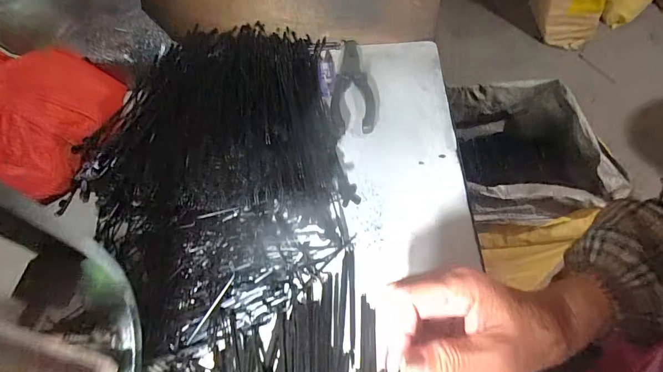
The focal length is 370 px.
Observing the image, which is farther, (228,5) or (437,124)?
(228,5)

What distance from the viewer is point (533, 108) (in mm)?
718

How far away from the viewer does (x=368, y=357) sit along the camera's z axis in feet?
0.909

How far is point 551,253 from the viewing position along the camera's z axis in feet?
2.553

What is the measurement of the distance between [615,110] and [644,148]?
445 mm

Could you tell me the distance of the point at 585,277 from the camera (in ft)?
0.865

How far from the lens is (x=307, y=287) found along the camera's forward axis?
1.025 ft

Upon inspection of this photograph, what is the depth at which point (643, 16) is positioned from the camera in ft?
6.035

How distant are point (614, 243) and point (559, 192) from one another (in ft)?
1.125

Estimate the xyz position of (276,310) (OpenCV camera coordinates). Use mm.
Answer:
(-45, 102, 298)

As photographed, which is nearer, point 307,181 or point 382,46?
point 307,181

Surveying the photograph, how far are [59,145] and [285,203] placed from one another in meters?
0.272

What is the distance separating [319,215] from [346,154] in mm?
82

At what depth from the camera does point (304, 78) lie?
462mm

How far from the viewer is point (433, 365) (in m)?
0.210

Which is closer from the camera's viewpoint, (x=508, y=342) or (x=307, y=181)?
(x=508, y=342)

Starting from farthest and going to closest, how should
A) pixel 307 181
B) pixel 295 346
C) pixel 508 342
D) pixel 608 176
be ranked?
pixel 608 176, pixel 307 181, pixel 295 346, pixel 508 342

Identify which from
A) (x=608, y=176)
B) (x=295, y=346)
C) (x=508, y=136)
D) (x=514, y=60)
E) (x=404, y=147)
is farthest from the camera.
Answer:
(x=514, y=60)

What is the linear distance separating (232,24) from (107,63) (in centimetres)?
17.0

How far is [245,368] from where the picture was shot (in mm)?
274

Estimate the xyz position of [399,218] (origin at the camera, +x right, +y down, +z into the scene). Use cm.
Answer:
(6.4, 3.1, 34.5)

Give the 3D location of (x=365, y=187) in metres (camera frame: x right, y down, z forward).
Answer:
(0.034, 0.002, 0.370)

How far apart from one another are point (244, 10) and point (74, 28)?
21.0cm
